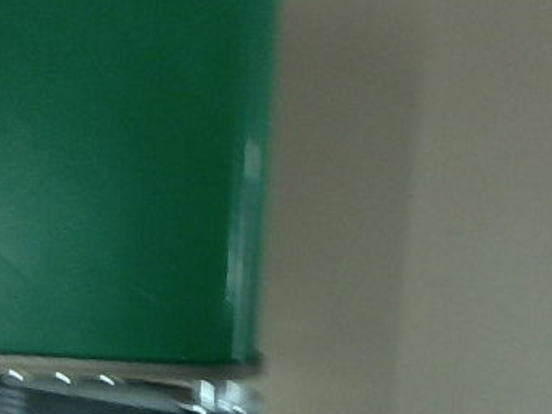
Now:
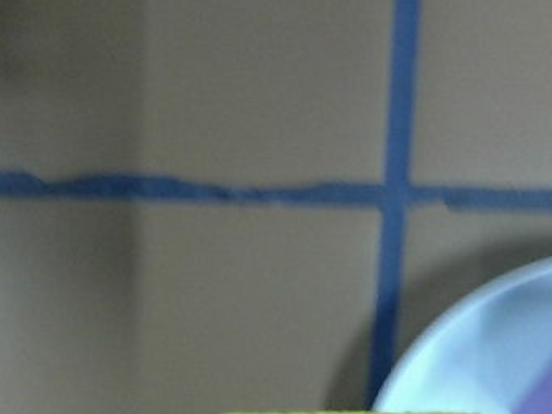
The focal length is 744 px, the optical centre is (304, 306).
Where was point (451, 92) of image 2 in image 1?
out of view
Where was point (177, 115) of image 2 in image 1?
[423, 390]
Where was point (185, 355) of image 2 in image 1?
out of view
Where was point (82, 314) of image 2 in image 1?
out of view
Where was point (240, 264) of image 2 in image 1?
out of view
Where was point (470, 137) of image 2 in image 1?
out of view
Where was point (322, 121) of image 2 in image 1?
out of view
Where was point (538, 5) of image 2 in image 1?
out of view
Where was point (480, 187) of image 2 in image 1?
out of view
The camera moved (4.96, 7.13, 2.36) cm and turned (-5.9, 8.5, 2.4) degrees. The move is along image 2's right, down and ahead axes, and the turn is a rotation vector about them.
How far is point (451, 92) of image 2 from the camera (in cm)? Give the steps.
Match in image 1: out of view, so can't triangulate
Depth ≈ 27.9 cm
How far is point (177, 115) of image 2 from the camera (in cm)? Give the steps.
Match in image 1: (423, 390)
Lens distortion: small
Corrected for the turn = (423, 390) rotated by (5.9, -8.5, -2.4) degrees = (313, 310)
Parallax in y = 310 − 115 = 195 px
Pixels from centre = 310 − 306 = 4 px
Depth = (focal length × move down − pixels from centre × move ahead) ÷ parallax = (744 × 7.13 − 4 × 2.36) ÷ 195 = (5304.72 − 9.44) ÷ 195 = 5295.28 ÷ 195 = 27.2 cm
